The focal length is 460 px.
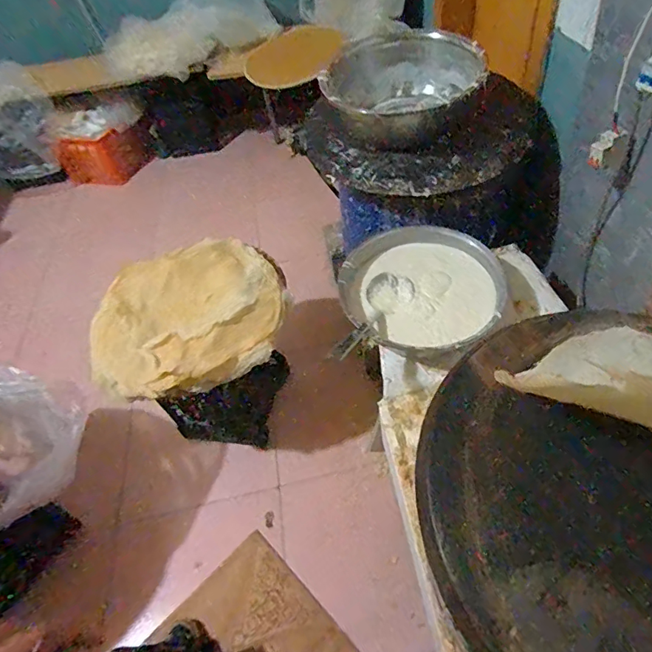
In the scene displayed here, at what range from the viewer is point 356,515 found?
142.7 centimetres

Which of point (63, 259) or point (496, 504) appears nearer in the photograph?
point (496, 504)

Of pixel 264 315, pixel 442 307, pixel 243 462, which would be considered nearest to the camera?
pixel 442 307

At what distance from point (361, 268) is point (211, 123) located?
65.8cm

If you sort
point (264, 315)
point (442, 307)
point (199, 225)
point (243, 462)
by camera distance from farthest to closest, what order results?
point (199, 225) > point (243, 462) > point (264, 315) > point (442, 307)

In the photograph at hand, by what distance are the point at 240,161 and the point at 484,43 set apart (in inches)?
34.37

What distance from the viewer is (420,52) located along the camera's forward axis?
45.52 inches

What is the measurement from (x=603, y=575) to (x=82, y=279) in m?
1.984

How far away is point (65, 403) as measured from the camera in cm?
127.1

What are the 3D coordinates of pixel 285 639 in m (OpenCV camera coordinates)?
(-0.099, 0.805, 1.260)

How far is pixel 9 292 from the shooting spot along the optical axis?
6.115 feet

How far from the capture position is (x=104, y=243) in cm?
190.1

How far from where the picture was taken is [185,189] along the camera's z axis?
171.8 cm

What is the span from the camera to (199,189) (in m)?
1.725

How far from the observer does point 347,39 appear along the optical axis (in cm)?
112.7

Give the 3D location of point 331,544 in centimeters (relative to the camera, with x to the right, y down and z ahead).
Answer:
(2.2, 63.4, 139.3)

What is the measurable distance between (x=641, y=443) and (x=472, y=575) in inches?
10.07

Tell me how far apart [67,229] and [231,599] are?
4.881 ft

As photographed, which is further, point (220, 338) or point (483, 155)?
point (220, 338)

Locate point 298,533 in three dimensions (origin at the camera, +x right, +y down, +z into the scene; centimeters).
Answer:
(-7.7, 61.6, 143.9)

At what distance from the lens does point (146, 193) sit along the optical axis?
68.66 inches

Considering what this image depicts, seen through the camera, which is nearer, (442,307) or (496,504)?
(496,504)

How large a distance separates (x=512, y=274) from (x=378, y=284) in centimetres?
35.1
